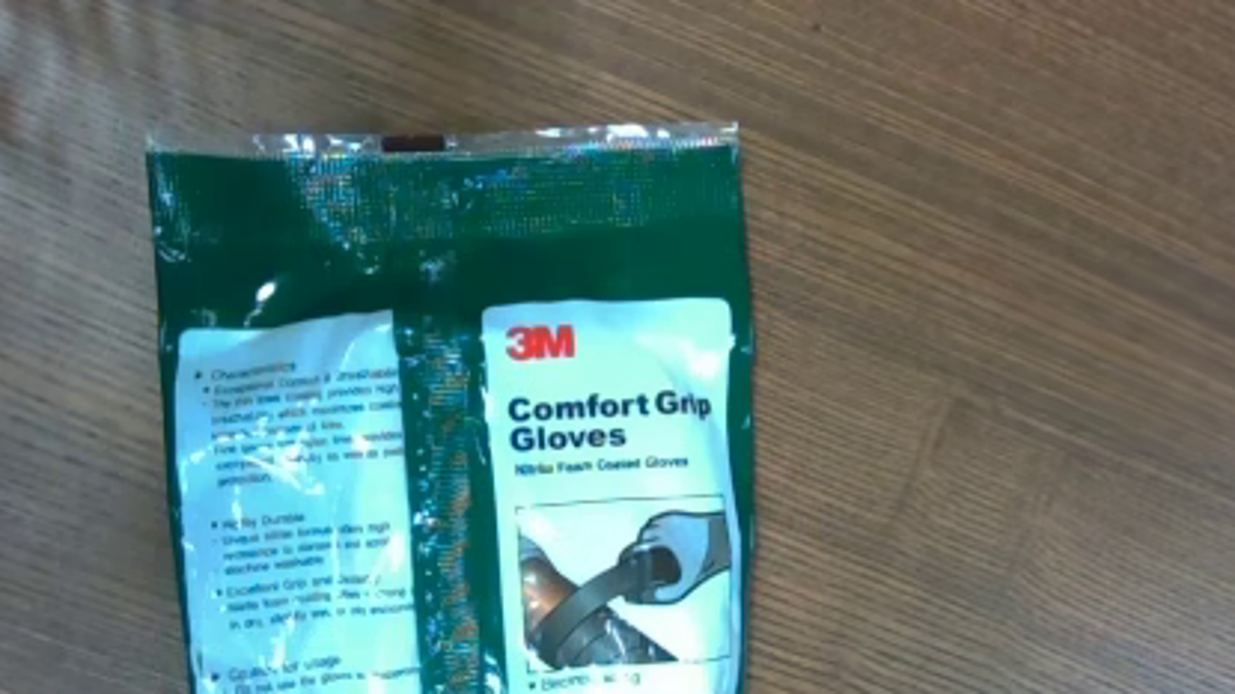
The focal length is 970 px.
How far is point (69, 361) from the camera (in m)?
0.227
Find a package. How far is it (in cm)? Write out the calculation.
Location: (462, 341)
Opposite edges: (177, 551), (752, 535)
Apparent span = sqrt((752 - 177)^2 + (551 - 535)^2) = 575 px
Actual span: about 13.4 cm
Distance = focal length * actual span / apparent span = 970 * 13.4 / 575 = 22.6 cm
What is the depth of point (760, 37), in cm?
25.8
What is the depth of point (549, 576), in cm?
22.4
